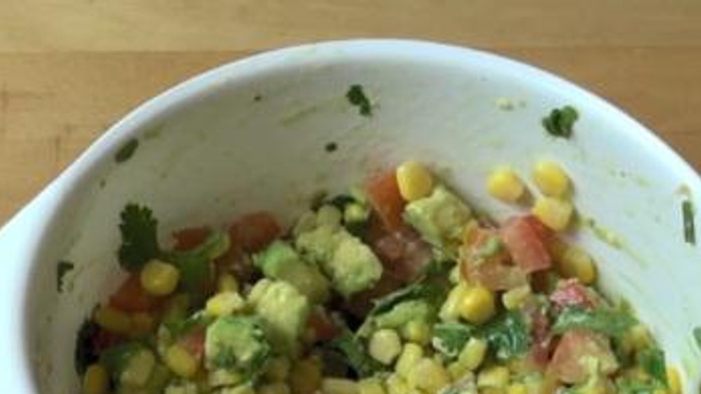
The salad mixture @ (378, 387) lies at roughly 72 cm from the camera.
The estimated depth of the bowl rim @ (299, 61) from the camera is 72 cm.
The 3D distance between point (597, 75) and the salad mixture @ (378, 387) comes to 16 cm.
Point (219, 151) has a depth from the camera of 73 cm.
